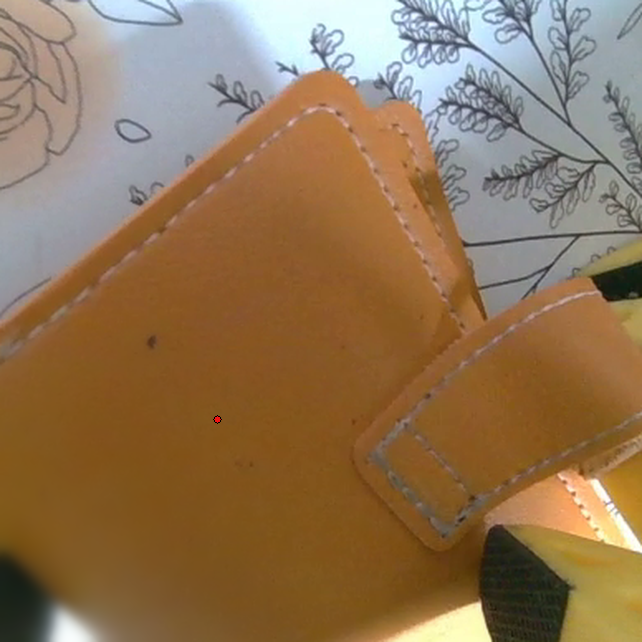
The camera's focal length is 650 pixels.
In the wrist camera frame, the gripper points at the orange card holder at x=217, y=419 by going up.
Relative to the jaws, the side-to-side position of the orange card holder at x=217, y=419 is 6 mm to the left.
